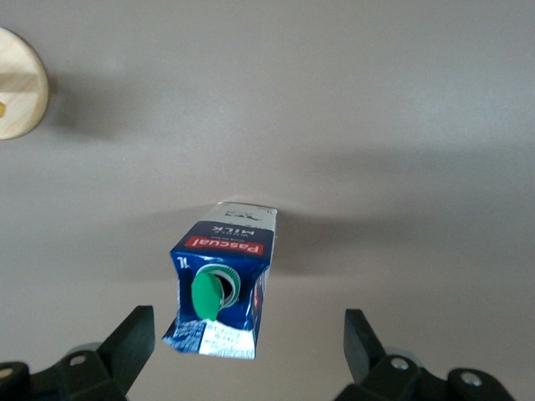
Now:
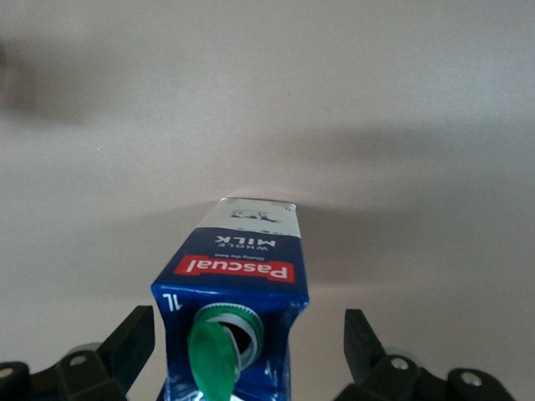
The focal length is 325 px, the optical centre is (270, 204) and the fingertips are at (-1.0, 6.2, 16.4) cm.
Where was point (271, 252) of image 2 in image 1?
[250, 237]
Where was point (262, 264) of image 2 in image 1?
[242, 243]
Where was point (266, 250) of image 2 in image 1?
[246, 236]
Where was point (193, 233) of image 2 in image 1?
[197, 224]
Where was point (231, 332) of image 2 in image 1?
[220, 280]
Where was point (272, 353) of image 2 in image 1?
[245, 297]
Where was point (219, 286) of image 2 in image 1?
[213, 253]
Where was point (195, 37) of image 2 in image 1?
[204, 77]
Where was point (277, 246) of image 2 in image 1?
[255, 235]
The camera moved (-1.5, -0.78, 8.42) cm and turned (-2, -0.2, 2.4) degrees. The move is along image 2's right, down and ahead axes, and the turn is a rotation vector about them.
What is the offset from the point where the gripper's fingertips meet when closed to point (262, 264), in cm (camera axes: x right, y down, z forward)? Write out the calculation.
Match in image 1: (242, 243)
Lens distortion: small
Without the rotation = (242, 243) rotated by (2, 0.2, -2.4) degrees = (245, 233)
Parallax in y = 233 − 264 = -31 px
Pixels from centre = 233 − 204 = 29 px
Depth = (focal length × move down − pixels from centre × move ahead) ÷ parallax = (325 × (-0.78) − 29 × 8.42) ÷ (-31) = (-253.5 − 244.18) ÷ (-31) = -497.68 ÷ (-31) = 16.1 cm
Right of the camera = (x − centre x) × depth ÷ focal length = (262 − 270) × 16.1 ÷ 325 = -0.4 cm
Down from the camera = (y − centre y) × depth ÷ focal length = (264 − 204) × 16.1 ÷ 325 = 3.0 cm
From the fingertips = (right, down, depth) − fingertips = (-0.4, 3.0, 16.1) − (-1.0, 6.2, 16.4) = (0.6, -3.2, -0.3) cm
Would closing now pinch that exact spot? no
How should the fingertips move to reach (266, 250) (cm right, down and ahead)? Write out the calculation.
Match in image 1: (246, 236)
Lens distortion: small
Without the rotation = (246, 236) rotated by (2, 0.2, -2.4) degrees = (248, 226)
Parallax in y = 226 − 250 = -24 px
Pixels from centre = 226 − 204 = 22 px
Depth = (focal length × move down − pixels from centre × move ahead) ÷ parallax = (325 × (-0.78) − 22 × 8.42) ÷ (-24) = (-253.5 − 185.24) ÷ (-24) = -438.74 ÷ (-24) = 18.3 cm
Right of the camera = (x − centre x) × depth ÷ focal length = (266 − 270) × 18.3 ÷ 325 = -0.2 cm
Down from the camera = (y − centre y) × depth ÷ focal length = (250 − 204) × 18.3 ÷ 325 = 2.6 cm
From the fingertips = (right, down, depth) − fingertips = (-0.2, 2.6, 18.3) − (-1.0, 6.2, 16.4) = (0.8, -3.6, 1.9) cm
Would closing now pinch that exact spot? no
